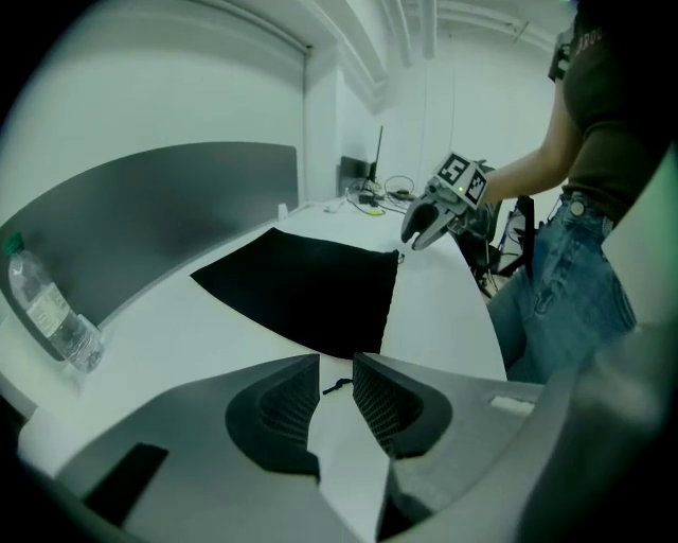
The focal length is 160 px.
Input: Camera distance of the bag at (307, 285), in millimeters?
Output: around 245 mm
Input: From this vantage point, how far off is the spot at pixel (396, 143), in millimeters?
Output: around 1405 mm
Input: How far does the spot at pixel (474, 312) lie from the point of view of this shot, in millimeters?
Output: around 212 mm
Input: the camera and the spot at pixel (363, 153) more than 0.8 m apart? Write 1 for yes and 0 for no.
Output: 1
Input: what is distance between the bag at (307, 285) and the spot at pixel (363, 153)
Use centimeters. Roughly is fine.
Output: around 160 cm
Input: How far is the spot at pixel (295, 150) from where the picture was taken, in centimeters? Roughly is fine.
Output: around 48 cm
